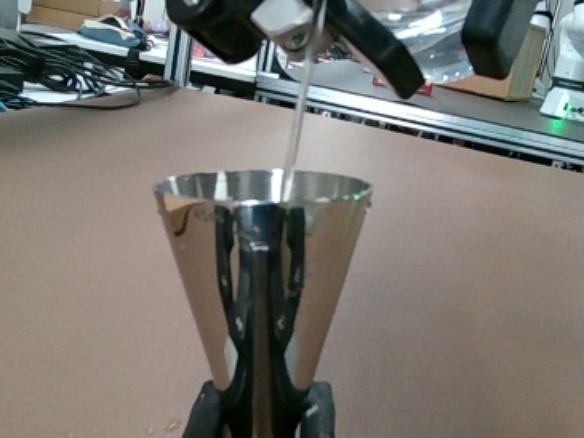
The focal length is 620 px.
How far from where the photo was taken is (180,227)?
11.8 cm

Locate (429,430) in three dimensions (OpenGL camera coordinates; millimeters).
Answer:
(65, -100, -298)

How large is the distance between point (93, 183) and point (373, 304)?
0.954 feet

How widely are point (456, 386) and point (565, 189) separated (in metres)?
0.720

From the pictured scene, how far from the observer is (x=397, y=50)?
0.677 feet

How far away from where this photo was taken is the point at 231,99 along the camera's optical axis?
1239mm

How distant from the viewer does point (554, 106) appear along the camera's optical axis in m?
2.278

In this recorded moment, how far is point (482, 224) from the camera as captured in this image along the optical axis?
0.671m

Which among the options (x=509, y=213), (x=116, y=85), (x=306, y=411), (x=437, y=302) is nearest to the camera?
(x=306, y=411)

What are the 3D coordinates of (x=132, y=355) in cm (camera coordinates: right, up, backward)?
(-8.0, -6.8, -31.5)

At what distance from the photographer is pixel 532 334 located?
1.379ft

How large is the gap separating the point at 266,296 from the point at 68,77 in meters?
1.027

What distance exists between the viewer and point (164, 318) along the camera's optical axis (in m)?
0.356

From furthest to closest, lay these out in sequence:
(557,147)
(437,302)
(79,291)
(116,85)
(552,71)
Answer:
(552,71), (557,147), (116,85), (437,302), (79,291)

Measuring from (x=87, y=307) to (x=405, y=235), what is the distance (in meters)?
0.323

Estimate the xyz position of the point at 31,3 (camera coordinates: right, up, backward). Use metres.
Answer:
(-0.989, 0.817, -2.316)

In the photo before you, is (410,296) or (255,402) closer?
(255,402)

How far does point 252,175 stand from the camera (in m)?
0.161

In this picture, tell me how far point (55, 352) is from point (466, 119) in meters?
1.593

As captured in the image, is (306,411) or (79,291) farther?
(79,291)

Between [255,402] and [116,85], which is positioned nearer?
[255,402]

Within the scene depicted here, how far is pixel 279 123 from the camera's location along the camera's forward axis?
106.2 cm

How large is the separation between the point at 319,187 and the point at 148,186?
1.500 ft
